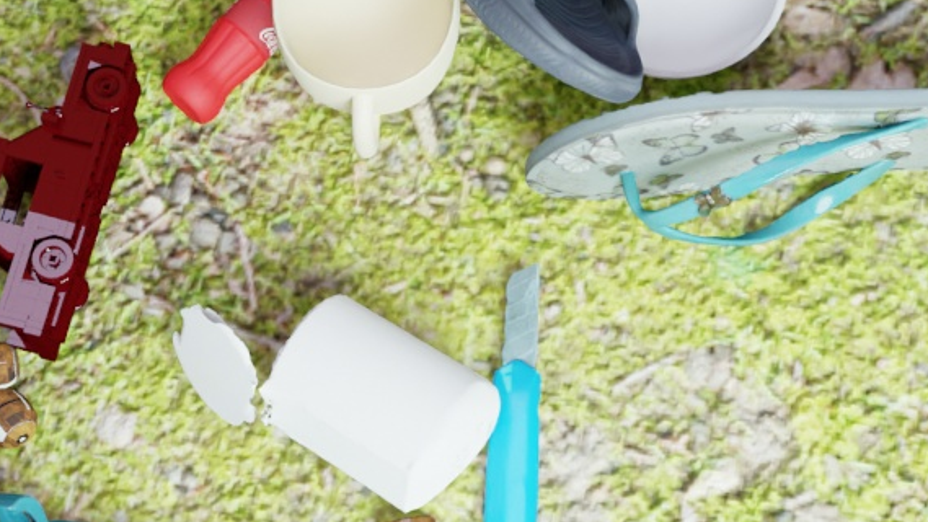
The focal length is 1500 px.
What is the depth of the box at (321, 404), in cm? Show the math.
Opposite edges: (183, 310), (476, 458)
True size ≈ 16.6 cm
Apparent size = √((476 - 183)² + (458 - 310)²) = 328 px
Distance = focal length · true size / apparent size = 1500 · 16.6 / 328 = 75.9 cm
